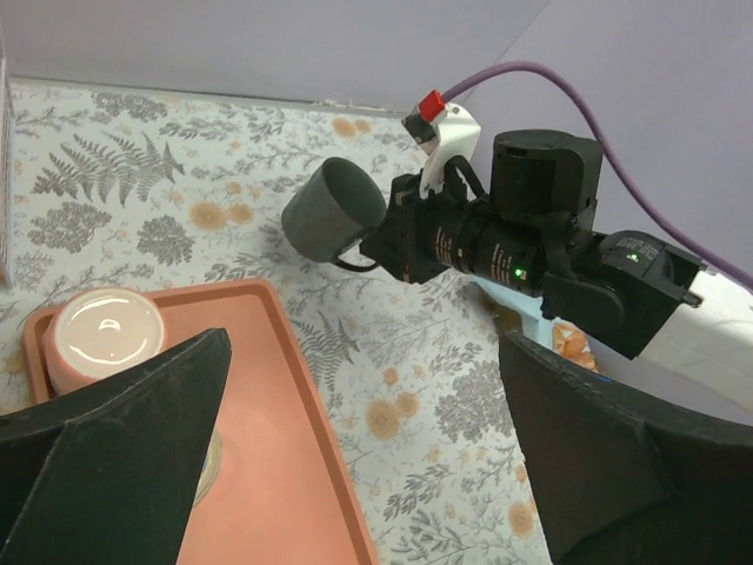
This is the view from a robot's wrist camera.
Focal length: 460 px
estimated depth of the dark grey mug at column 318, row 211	46.6 centimetres
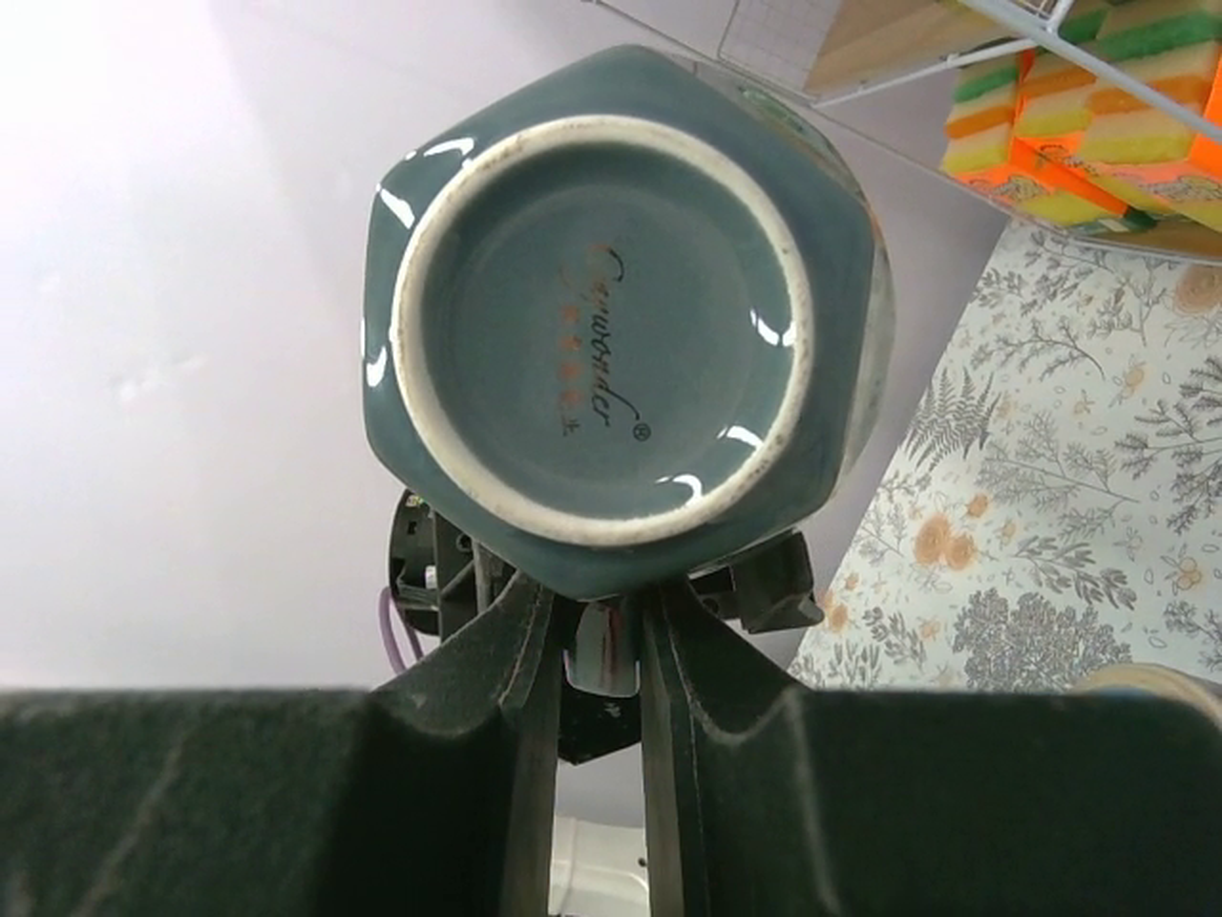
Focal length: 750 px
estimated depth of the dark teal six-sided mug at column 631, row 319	8.3 centimetres
